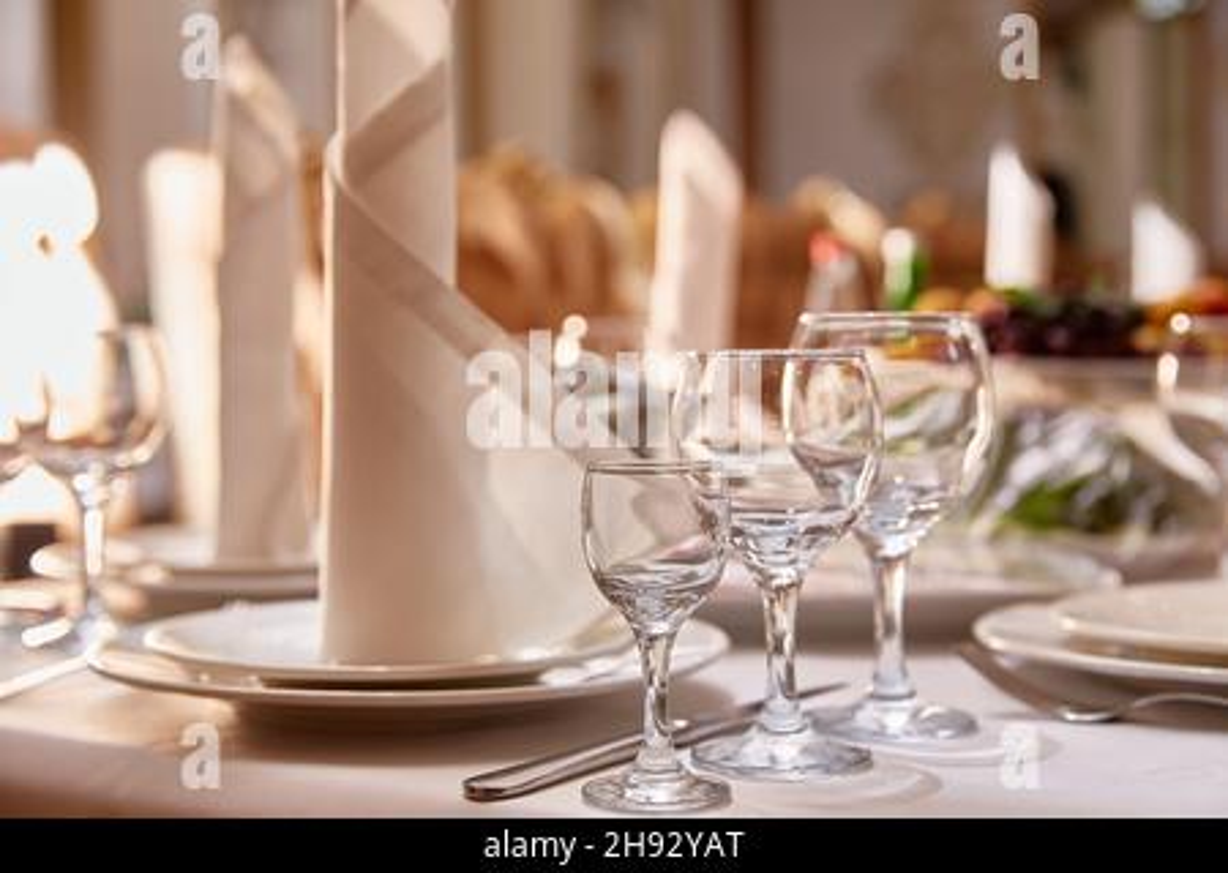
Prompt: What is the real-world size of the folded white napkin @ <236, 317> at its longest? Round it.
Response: 27 cm

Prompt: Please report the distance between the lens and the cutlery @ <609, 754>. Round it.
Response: 105 cm

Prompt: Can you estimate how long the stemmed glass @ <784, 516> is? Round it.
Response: 16 cm

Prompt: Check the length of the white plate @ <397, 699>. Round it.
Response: 25 cm

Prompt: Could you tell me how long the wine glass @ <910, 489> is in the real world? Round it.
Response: 18 cm

